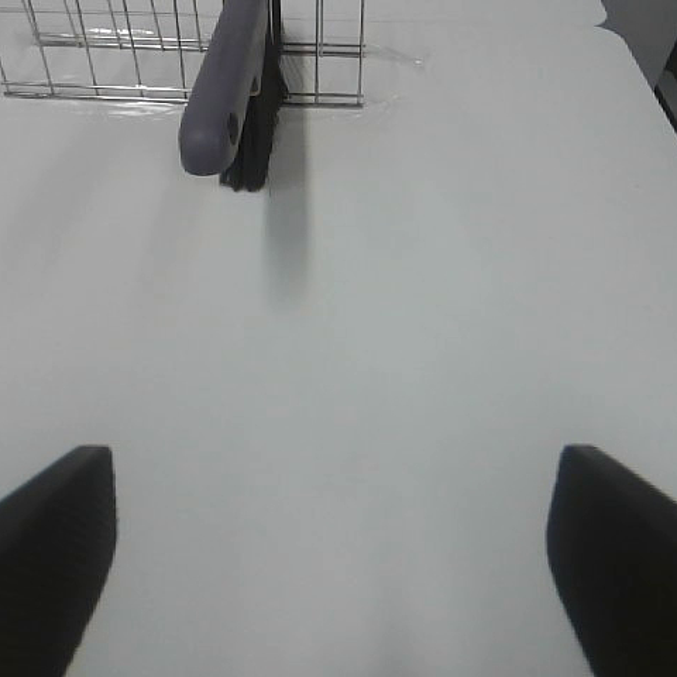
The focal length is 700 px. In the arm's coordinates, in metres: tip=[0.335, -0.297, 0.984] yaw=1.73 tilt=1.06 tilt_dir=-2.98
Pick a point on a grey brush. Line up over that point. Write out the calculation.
Grey brush: pixel (229, 92)
Where the gripper would land: below the picture
Error right in the picture ≈ -0.051 m
Error up in the picture ≈ 0.276 m
Picture right, in the arm's axes = (cos(yaw), sin(yaw)) = (cos(1.73), sin(1.73)) = (-0.159, 0.987)
Picture up, in the arm's axes = (-sin(yaw), cos(yaw)) = (-0.987, -0.159)
Move = error right * picture right + error up * picture up = -0.051 * (-0.159, 0.987) + 0.276 * (-0.987, -0.159) = (-0.264, -0.094) m
New position = tip + move = (0.335, -0.297) + (-0.264, -0.094) = (0.071, -0.391) m
Distance to move = sqrt((-0.264)^2 + (-0.094)^2) = 0.280 m
Lined up before moving (within 0.02 m)? 0.280 >= 0.02, so no
